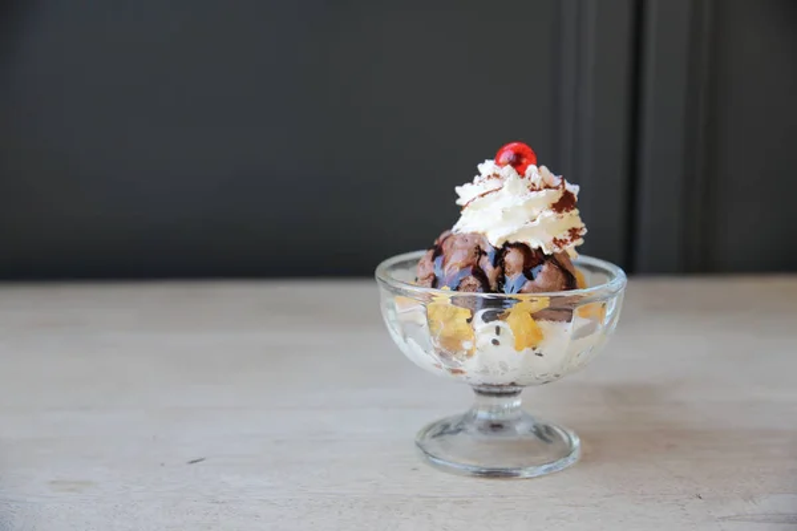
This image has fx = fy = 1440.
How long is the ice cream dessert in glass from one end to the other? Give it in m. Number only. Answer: 0.137
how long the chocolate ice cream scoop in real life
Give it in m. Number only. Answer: 0.064
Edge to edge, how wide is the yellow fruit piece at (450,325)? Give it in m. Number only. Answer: 0.018
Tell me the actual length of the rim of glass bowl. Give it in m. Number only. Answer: 0.102
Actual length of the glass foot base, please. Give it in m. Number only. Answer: 0.069
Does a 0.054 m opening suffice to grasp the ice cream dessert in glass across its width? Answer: no
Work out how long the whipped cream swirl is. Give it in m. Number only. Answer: 0.056
